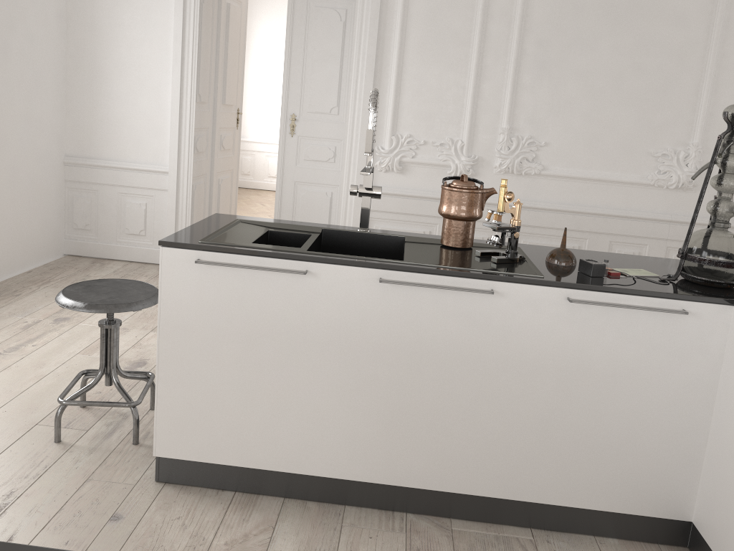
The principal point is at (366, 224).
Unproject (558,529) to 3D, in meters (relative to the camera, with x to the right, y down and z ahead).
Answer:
(0.66, 1.06, 2.20)

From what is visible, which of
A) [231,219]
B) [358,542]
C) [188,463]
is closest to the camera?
[358,542]

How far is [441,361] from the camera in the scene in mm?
2121

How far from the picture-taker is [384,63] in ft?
15.8

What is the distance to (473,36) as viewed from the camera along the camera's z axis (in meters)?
4.74

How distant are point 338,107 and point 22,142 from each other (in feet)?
8.03

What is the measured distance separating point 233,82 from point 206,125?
2.08ft

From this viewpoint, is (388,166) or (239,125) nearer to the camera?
(388,166)

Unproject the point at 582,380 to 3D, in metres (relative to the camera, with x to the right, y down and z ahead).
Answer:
(0.71, 0.52, 2.10)

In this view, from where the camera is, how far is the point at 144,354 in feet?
11.1

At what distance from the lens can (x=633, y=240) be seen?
4907 mm

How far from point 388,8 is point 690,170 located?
2.57m

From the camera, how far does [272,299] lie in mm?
2128

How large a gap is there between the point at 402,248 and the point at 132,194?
3288mm

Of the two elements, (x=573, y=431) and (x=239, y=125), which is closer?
(x=573, y=431)

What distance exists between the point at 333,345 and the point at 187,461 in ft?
2.27

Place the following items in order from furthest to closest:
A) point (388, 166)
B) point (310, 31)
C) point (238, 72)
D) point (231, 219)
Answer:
1. point (238, 72)
2. point (310, 31)
3. point (388, 166)
4. point (231, 219)

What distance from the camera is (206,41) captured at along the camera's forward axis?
5162mm

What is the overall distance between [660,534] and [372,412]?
3.53ft

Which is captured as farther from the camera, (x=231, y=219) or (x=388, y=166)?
(x=388, y=166)

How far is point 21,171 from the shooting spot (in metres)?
4.55

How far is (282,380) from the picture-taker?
2.17m

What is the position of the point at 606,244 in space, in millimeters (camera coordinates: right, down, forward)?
(1858, 152, 4925)
